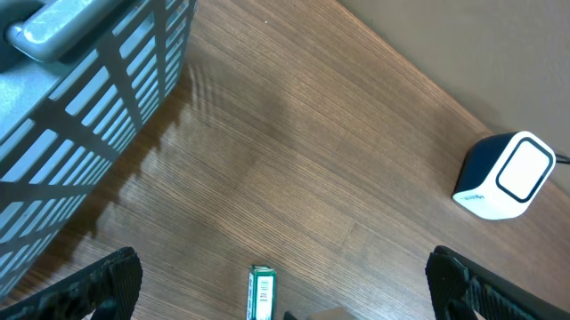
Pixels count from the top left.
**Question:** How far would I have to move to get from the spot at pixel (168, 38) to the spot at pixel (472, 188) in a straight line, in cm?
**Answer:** 44.4

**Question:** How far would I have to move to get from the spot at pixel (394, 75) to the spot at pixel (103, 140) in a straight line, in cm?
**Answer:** 41.8

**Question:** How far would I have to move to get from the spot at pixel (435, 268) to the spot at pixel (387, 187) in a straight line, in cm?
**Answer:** 35.4

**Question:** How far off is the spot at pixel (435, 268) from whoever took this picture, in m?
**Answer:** 0.091

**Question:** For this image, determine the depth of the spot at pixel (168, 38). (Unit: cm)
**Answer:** 19.9

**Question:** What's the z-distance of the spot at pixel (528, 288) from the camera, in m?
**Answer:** 0.490

